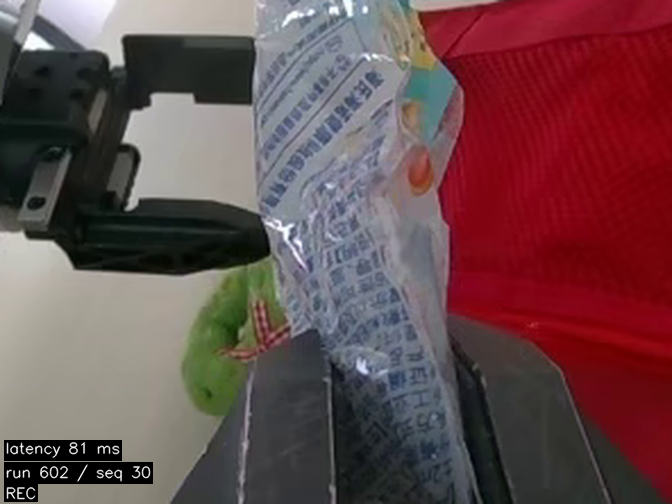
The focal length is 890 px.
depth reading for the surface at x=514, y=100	32 cm.
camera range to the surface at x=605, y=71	29 cm.
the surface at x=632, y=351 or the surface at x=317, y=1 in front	The surface at x=317, y=1.
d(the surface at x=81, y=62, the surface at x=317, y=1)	22 cm.
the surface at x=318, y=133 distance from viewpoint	9 cm.
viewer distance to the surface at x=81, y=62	29 cm.
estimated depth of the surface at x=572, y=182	28 cm.
